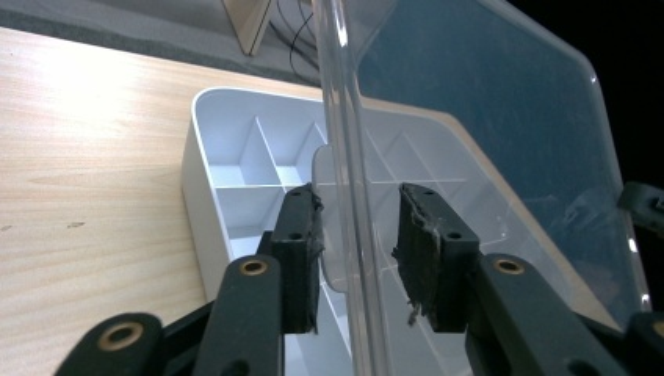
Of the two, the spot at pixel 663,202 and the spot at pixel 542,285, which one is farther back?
the spot at pixel 663,202
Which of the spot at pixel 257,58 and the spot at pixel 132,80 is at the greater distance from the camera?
the spot at pixel 257,58
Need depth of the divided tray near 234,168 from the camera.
31.5 centimetres
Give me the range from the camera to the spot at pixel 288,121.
30.5 centimetres
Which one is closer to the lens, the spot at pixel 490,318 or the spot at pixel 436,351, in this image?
the spot at pixel 490,318
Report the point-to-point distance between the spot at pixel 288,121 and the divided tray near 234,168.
6.7 centimetres
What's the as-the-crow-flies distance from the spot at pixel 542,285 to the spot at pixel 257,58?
174.8 centimetres
